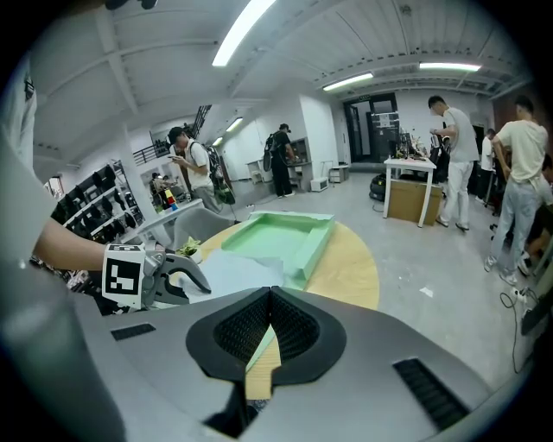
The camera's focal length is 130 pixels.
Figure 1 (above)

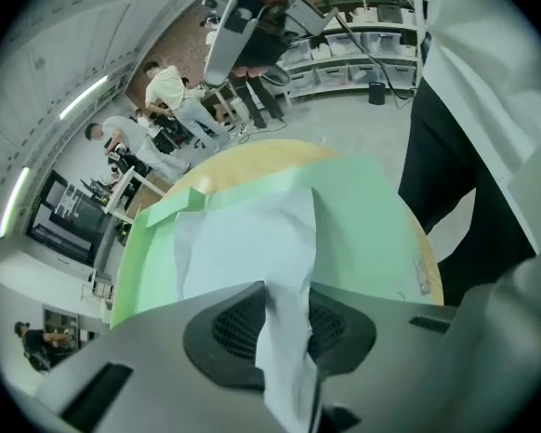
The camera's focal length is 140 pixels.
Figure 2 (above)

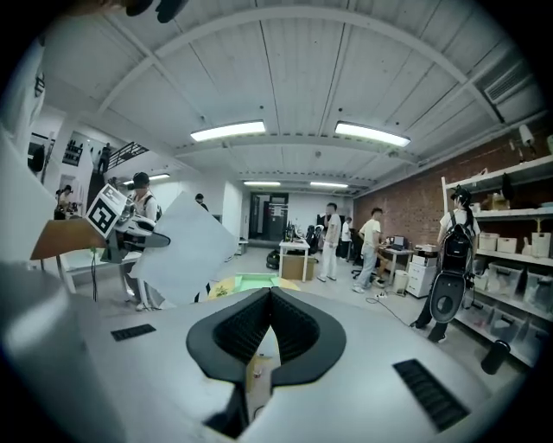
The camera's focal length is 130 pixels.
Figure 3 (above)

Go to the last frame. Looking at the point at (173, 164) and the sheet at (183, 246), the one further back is the point at (173, 164).
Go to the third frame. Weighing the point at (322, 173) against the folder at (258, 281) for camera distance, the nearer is the folder at (258, 281).
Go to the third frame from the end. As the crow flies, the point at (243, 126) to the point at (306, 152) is 2.90 meters.
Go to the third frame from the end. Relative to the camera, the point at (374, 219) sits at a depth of 1.55 meters.
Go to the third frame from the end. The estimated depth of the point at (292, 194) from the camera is 3.27 meters.
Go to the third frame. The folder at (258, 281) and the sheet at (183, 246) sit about 0.76 meters from each other.
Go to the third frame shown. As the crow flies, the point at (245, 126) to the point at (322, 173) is 3.05 meters.
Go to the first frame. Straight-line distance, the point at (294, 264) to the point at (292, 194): 3.14 meters.
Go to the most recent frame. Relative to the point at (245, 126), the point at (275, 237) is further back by 3.79 meters.
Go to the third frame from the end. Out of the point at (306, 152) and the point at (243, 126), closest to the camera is the point at (306, 152).
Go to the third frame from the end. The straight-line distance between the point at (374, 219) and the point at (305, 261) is 1.85 meters.
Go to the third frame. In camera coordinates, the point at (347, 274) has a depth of 2.89 meters.
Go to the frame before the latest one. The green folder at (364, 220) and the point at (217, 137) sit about 2.79 meters from each other.
